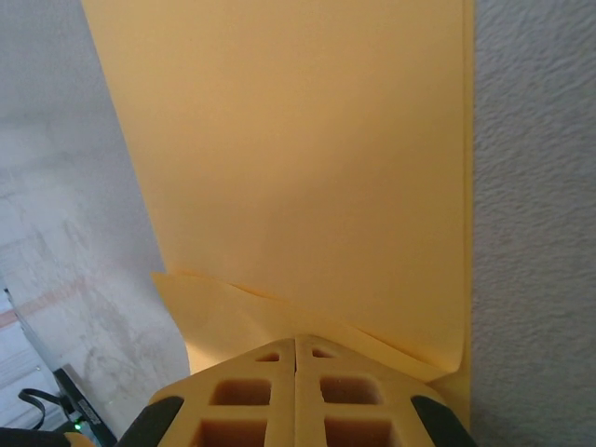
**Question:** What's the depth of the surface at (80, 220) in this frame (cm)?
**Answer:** 17.8

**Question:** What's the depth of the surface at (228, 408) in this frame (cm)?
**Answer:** 6.0

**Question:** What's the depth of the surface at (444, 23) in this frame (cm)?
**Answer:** 4.7

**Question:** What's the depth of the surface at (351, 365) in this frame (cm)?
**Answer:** 7.5

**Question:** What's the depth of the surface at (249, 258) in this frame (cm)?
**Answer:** 9.5

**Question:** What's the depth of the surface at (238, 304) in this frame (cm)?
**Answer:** 10.5

